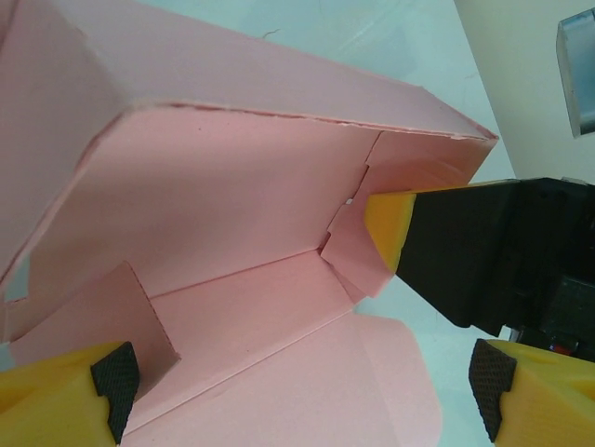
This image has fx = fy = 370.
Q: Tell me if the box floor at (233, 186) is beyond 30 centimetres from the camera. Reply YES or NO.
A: NO
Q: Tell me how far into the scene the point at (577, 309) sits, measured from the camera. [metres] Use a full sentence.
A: The camera is separated from the point at (577, 309) by 0.105 metres.
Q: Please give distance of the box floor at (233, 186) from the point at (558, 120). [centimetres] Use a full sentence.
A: From the box floor at (233, 186) to the point at (558, 120) it is 62.1 centimetres.
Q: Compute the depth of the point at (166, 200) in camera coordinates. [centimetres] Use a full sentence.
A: In camera coordinates, the point at (166, 200) has a depth of 11.4 centimetres.
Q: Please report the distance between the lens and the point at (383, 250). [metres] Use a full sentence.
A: The range from the camera to the point at (383, 250) is 0.164 metres.
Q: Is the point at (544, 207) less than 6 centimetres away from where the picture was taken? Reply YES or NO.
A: NO
